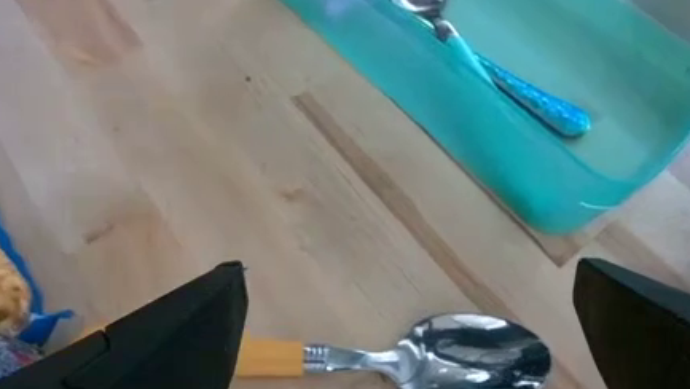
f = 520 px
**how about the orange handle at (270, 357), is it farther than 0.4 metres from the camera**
No.

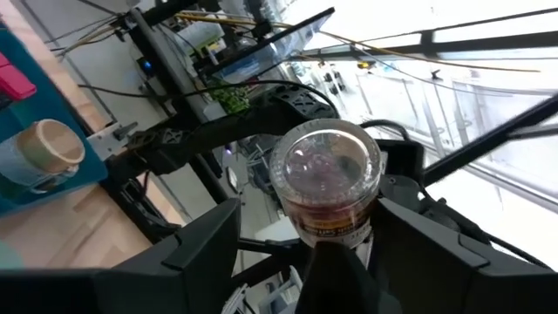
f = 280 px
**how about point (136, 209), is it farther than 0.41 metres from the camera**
Yes.

